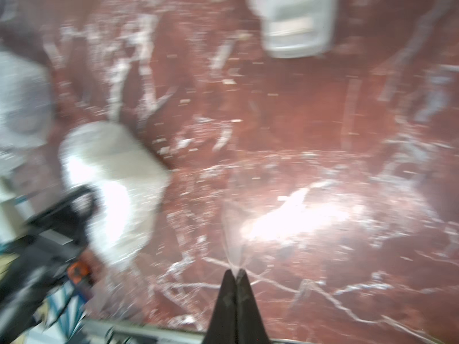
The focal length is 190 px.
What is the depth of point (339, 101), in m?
0.178
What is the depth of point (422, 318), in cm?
19.5
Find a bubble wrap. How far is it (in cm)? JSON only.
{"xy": [8, 108], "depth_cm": 30.4}
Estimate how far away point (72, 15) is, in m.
0.300
